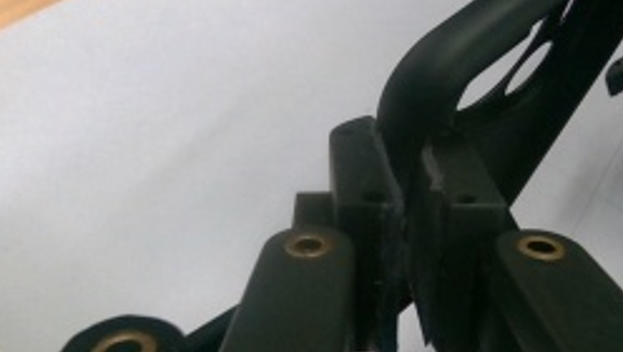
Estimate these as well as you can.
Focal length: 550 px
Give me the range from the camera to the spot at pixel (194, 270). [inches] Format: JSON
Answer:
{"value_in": 12.0}
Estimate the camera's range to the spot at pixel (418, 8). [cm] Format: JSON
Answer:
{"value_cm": 47.9}
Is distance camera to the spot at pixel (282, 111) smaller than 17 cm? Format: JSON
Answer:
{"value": false}
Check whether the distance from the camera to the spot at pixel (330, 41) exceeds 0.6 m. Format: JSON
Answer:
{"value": false}
